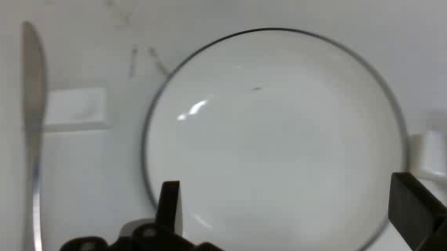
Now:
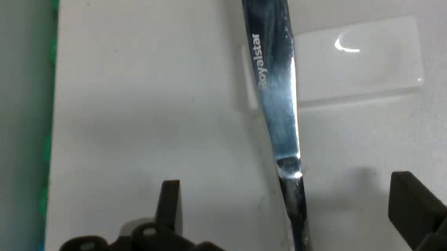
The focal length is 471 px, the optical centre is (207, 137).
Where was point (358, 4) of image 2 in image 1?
[90, 82]
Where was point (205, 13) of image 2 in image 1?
[15, 78]
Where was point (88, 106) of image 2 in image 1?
out of view
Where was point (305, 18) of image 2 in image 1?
[64, 86]
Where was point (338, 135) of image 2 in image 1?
[66, 148]
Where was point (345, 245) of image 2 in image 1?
[56, 208]
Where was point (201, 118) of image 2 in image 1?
out of view
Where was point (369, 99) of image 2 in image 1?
[84, 129]
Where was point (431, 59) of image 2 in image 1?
[118, 112]
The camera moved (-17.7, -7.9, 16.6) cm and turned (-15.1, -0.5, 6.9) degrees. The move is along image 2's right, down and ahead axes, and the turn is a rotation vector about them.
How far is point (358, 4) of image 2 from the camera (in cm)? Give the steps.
In image 1: (90, 82)
Lens distortion: small
Without the rotation = (90, 82) rotated by (15.1, 0.5, -6.9) degrees = (73, -35)
Disparity in x = 73 − 358 = -285 px
Pixels from centre = 73 − 207 = -134 px
Depth = (focal length × move right − pixels from centre × move ahead) ÷ disparity = (471 × (-17.7) − (-134) × 16.6) ÷ (-285) = (-8336.7 − (-2224.4)) ÷ (-285) = -6112.3 ÷ (-285) = 21.4 cm
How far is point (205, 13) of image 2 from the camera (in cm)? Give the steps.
In image 1: (15, 78)
Lens distortion: small
Without the rotation = (15, 78) rotated by (15.1, 0.5, -6.9) degrees = (-6, -29)
Disparity in x = -6 − 205 = -211 px
Pixels from centre = -6 − 207 = -213 px
Depth = (focal length × move right − pixels from centre × move ahead) ÷ disparity = (471 × (-17.7) − (-213) × 16.6) ÷ (-211) = (-8336.7 − (-3535.8)) ÷ (-211) = -4800.9 ÷ (-211) = 22.8 cm
